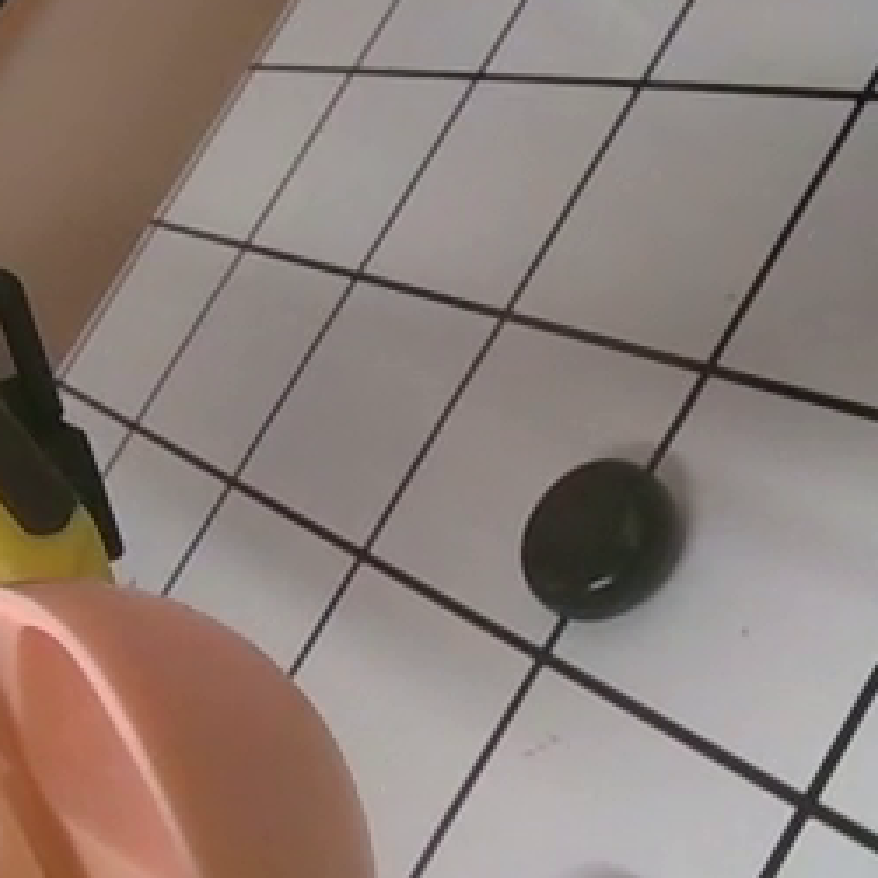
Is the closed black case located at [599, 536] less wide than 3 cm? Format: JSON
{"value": false}
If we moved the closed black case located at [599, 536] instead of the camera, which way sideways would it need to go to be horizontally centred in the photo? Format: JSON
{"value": "left"}
